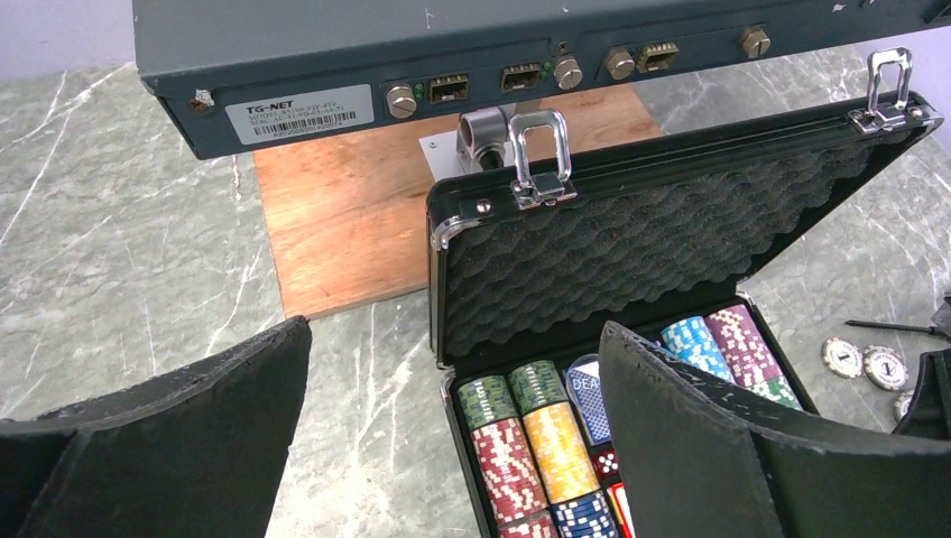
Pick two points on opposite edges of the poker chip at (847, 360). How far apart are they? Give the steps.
Physical span ≈ 3.9 cm
Endpoints: (822, 350), (861, 366)
Span in the image = sqrt((861 - 822)^2 + (366 - 350)^2) = 42 px
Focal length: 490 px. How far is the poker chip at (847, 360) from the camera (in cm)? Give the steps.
Distance from the camera = focal length * physical span / span in the image = 490 * 3.9 / 42 = 45.5 cm
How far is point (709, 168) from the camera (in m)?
0.24
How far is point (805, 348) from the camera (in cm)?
46.6
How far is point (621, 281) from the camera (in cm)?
36.7
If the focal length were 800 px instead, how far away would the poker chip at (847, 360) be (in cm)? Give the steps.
Distance from the camera = focal length * physical span / span in the image = 800 * 3.9 / 42 = 74.3 cm
